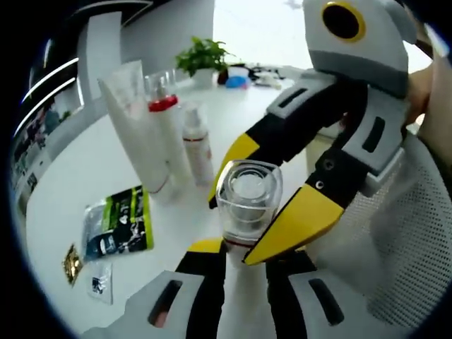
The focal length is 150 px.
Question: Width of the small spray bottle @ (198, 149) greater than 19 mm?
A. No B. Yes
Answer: B

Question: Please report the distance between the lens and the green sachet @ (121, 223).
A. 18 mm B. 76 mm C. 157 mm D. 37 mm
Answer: C

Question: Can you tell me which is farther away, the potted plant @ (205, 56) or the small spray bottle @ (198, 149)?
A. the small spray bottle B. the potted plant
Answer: B

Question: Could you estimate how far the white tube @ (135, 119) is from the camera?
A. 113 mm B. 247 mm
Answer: A

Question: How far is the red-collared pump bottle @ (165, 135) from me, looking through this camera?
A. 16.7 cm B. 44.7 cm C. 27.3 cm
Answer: A

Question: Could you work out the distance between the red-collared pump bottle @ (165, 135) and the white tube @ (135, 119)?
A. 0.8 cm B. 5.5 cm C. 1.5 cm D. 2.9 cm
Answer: B

